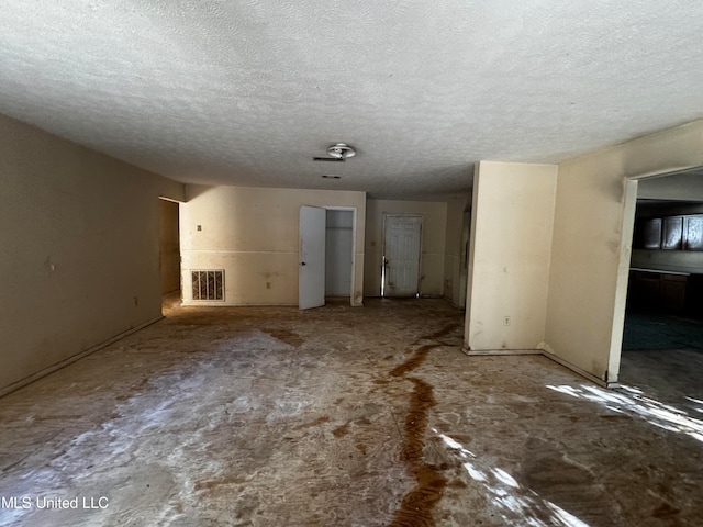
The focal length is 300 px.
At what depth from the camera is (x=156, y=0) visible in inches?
46.4

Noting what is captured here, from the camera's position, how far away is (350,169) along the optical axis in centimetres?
412

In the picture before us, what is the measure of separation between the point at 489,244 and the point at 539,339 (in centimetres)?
144

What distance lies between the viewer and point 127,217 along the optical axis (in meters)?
4.05

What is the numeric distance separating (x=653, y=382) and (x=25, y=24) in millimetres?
5397

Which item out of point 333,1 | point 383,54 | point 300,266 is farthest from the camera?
point 300,266

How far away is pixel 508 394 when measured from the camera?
277 cm

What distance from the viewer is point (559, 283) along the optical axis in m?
3.60

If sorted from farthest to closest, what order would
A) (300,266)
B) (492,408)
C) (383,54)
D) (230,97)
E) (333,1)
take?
1. (300,266)
2. (492,408)
3. (230,97)
4. (383,54)
5. (333,1)

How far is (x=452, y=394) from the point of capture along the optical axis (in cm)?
274

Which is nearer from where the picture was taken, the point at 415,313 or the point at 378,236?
the point at 415,313

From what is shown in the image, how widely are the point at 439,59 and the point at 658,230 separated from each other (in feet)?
26.5

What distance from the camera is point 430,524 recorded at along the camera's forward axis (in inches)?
57.7

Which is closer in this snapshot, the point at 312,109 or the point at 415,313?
the point at 312,109

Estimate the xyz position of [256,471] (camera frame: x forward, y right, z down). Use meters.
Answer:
(1.78, -0.57, 1.26)

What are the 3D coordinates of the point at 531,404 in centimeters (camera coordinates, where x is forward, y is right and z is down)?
(260, 158, 124)

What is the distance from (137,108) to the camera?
2205 millimetres

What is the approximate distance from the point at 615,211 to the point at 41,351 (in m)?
5.73

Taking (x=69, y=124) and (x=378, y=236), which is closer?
(x=69, y=124)

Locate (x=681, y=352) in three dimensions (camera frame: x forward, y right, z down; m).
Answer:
(3.87, 4.32, 1.17)

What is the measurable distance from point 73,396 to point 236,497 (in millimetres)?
1994

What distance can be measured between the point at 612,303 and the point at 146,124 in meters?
4.64

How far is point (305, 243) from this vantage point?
5742 mm
